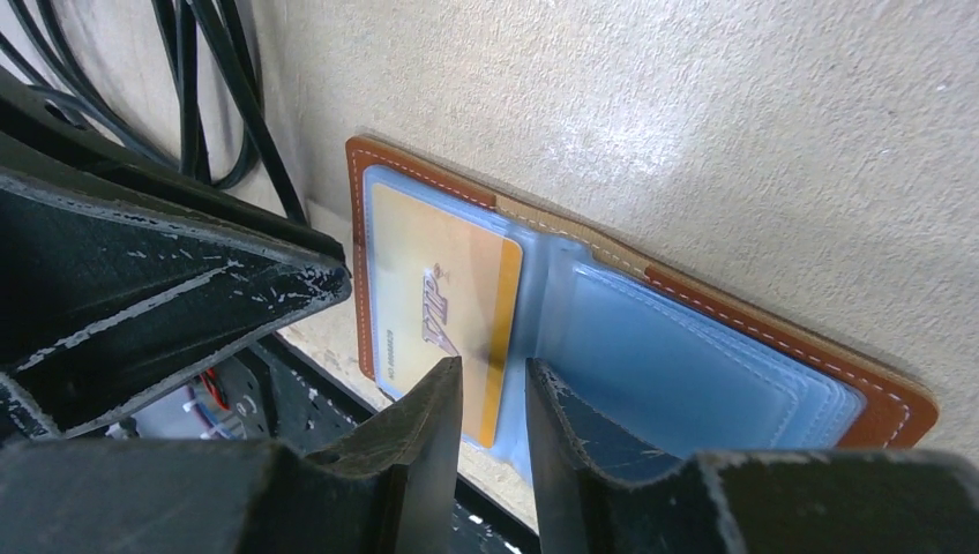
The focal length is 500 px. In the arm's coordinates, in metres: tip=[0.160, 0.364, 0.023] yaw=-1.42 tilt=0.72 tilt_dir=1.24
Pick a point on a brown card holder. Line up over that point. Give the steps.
Brown card holder: pixel (898, 416)
Going straight down, the gripper lands at: (505, 362)
Gap right in the image ≈ 0.090 m
Gap up in the image ≈ 0.027 m (measured parallel to the ground, though from here the point appears below the landing spot)
Image right, in the arm's axes = (cos(yaw), sin(yaw)) = (cos(-1.42), sin(-1.42)) = (0.150, -0.989)
Image up, in the arm's axes = (-sin(yaw), cos(yaw)) = (0.989, 0.150)
Move = gap right * image right + gap up * image up = 0.090 * (0.150, -0.989) + 0.027 * (0.989, 0.150) = (0.040, -0.085) m
Target = tip + move = (0.160, 0.364) + (0.040, -0.085) = (0.200, 0.279) m
Length of the move = sqrt(0.040^2 + (-0.085)^2) = 0.094 m
Lined up already (within 0.02 m)? 0.094 >= 0.02, so no
